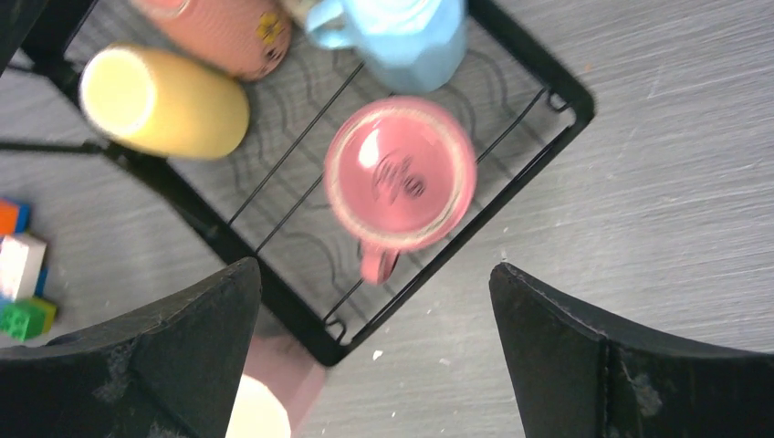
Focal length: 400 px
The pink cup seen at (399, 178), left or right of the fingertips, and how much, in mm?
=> right: 13 millimeters
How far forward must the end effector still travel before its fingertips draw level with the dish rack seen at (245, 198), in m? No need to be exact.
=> 0.18 meters
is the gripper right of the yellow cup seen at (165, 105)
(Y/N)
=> Y
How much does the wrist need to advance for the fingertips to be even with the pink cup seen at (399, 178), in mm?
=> 79 millimeters
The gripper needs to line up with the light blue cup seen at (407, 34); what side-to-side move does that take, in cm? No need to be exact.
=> right: 2 centimeters
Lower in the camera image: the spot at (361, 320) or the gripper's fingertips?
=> the spot at (361, 320)
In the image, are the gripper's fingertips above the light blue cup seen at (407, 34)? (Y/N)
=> N
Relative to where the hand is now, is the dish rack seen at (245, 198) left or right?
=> left
